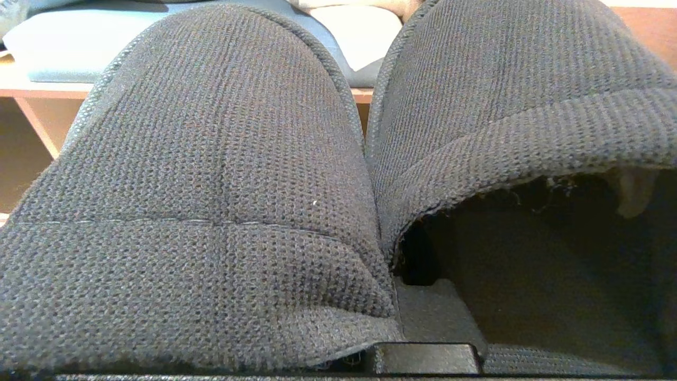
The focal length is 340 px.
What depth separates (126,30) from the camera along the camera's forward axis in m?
0.608

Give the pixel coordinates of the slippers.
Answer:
(211, 186)

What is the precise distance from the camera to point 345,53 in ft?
2.035
